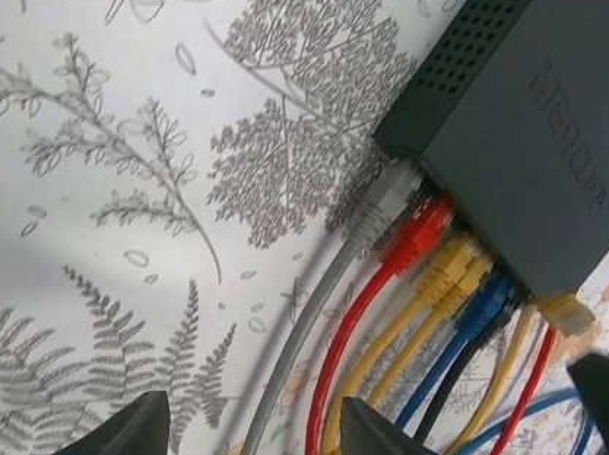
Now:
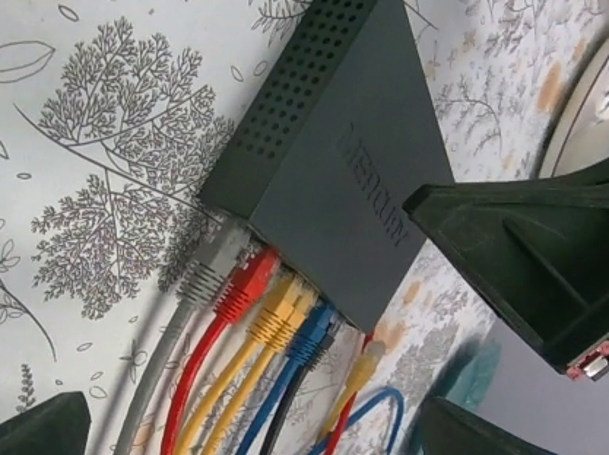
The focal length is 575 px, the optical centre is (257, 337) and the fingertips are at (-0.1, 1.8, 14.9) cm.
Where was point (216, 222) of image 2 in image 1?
[389, 165]
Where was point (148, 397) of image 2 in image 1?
[302, 340]
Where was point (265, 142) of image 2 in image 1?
[447, 77]
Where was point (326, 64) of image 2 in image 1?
out of view
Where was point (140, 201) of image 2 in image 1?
[314, 134]
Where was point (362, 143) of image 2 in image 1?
[561, 87]
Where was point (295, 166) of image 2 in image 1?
[479, 103]
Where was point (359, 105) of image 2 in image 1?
[560, 40]
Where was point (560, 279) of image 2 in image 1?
out of view
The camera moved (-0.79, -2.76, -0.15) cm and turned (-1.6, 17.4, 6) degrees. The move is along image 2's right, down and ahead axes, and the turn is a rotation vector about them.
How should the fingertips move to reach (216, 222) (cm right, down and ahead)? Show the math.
Match in image 1: (389, 165)
Lens distortion: small
With the camera's turn undone = (389, 165) rotated by (1.6, -17.4, -6) degrees = (193, 147)
Shift in y = 147 - 222 = -75 px
Pixels from centre = 147 - 337 = -190 px
Depth = (focal length * move down - pixels from centre * move ahead) / shift = (575 * (-2.76) - (-190) * (-0.15)) / (-75) = (-1587 - 28.5) / (-75) = -1615.5 / (-75) = 21.5 cm
Right of the camera = (x - centre x) * depth / focal length = (216 - 257) * 21.5 / 575 = -1.5 cm
Down from the camera = (y - centre y) * depth / focal length = (222 - 337) * 21.5 / 575 = -4.3 cm
From the fingertips = (right, down, depth) - fingertips = (-1.5, -4.3, 21.5) - (-0.1, 1.8, 14.9) = (-1.4, -6.1, 6.6) cm
Would closing now pinch that exact spot? no
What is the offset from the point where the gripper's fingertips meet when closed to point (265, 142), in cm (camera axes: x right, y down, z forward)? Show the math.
Match in image 1: (447, 77)
Lens distortion: small
With the camera's turn undone = (447, 77) rotated by (1.6, -17.4, -6) degrees = (240, 60)
Shift in y = 60 - 142 = -82 px
Pixels from centre = 60 - 337 = -277 px
Depth = (focal length * move down - pixels from centre * move ahead) / shift = (575 * (-2.76) - (-277) * (-0.15)) / (-82) = (-1587 - 41.55) / (-82) = -1628.55 / (-82) = 19.9 cm
Right of the camera = (x - centre x) * depth / focal length = (265 - 257) * 19.9 / 575 = 0.3 cm
Down from the camera = (y - centre y) * depth / focal length = (142 - 337) * 19.9 / 575 = -6.7 cm
From the fingertips = (right, down, depth) - fingertips = (0.3, -6.7, 19.9) - (-0.1, 1.8, 14.9) = (0.4, -8.5, 5.0) cm
Would closing now pinch that exact spot? no
